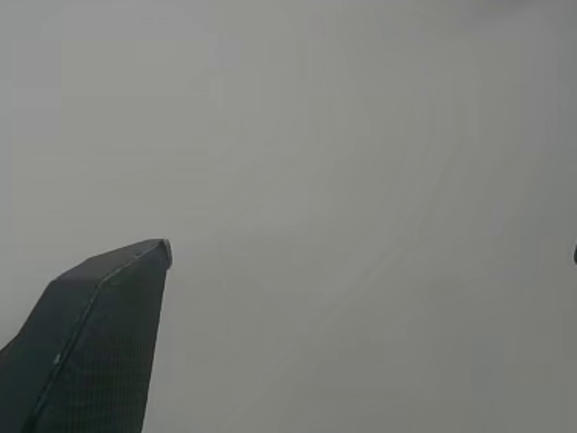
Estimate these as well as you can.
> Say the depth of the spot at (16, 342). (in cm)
The spot at (16, 342) is at a depth of 6.6 centimeters.
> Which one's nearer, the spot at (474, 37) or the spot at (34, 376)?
Between the spot at (474, 37) and the spot at (34, 376), the one that comes first in depth is the spot at (34, 376).
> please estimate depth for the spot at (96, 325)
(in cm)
The camera is separated from the spot at (96, 325) by 7.0 centimeters.
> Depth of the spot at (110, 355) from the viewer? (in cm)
Along the camera's viewing axis, the spot at (110, 355) is 7.3 centimeters out.
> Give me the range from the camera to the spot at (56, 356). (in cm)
From where the picture was taken, the spot at (56, 356) is about 6.3 centimeters away.
